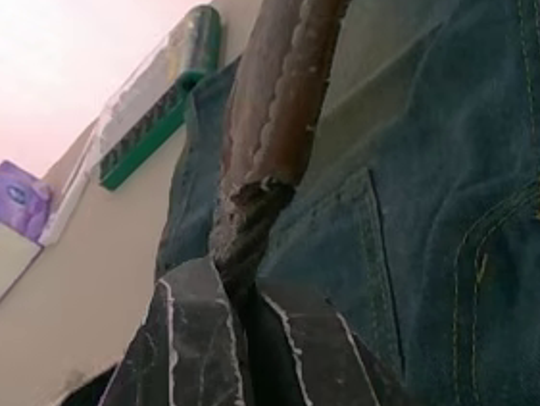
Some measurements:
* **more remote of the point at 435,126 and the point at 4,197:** the point at 4,197
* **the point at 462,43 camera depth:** 31.9 centimeters
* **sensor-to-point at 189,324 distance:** 7.6 centimeters
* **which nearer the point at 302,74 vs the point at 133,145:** the point at 302,74
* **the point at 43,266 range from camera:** 69.8 centimeters
